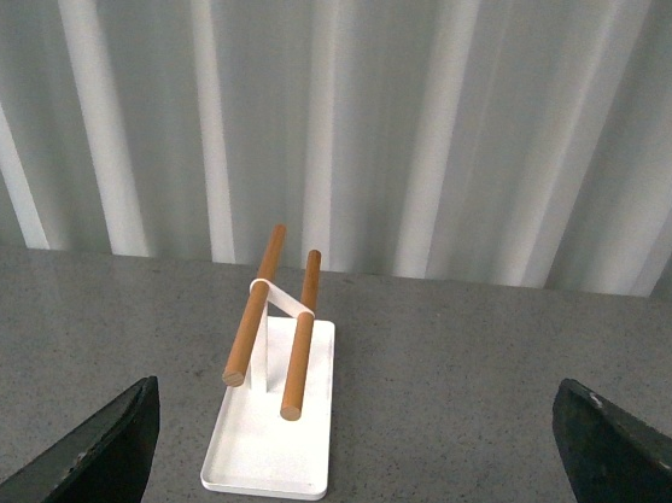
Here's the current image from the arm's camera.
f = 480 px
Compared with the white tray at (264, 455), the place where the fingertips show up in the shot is higher.
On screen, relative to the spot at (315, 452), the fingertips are higher.
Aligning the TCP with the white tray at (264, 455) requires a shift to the left.
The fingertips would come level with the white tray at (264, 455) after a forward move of 22.0 centimeters.
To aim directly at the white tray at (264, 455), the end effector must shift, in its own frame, down.
